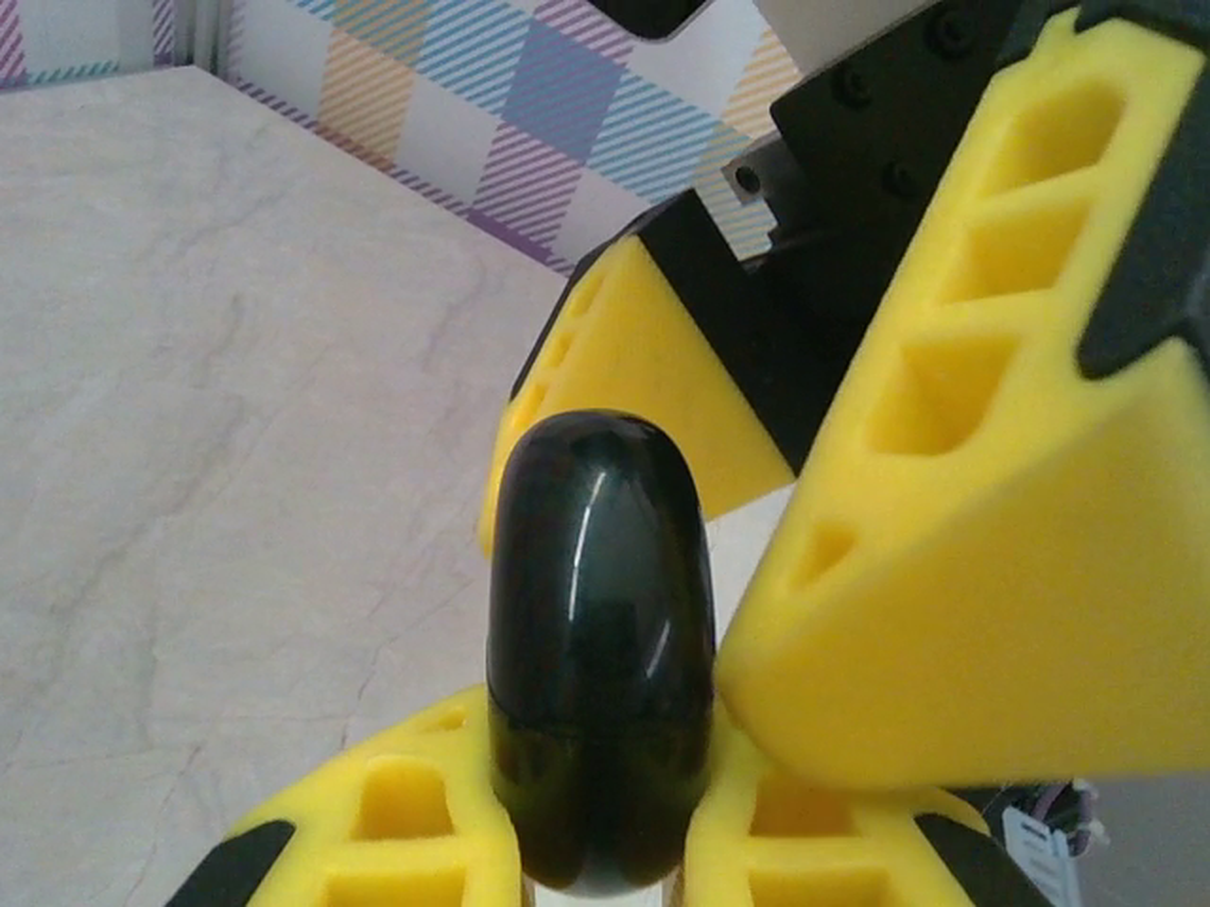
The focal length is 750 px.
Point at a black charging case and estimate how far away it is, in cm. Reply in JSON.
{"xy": [602, 624], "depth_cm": 5.9}
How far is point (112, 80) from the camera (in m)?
0.597
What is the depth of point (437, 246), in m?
0.610
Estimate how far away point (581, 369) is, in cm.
12.6
